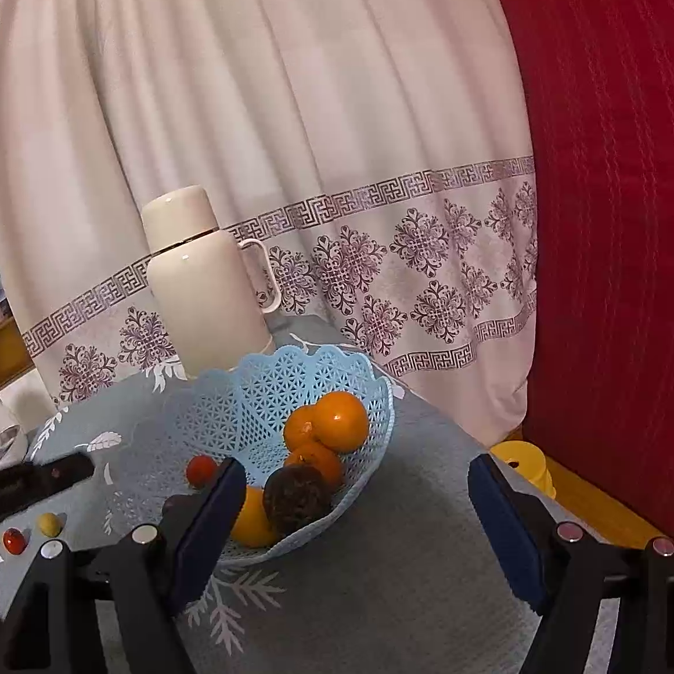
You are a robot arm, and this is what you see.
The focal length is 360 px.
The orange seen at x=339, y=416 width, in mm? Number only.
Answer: 35
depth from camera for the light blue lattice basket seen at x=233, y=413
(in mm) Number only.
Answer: 310
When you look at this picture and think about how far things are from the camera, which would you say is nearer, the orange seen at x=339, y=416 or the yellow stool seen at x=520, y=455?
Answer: orange
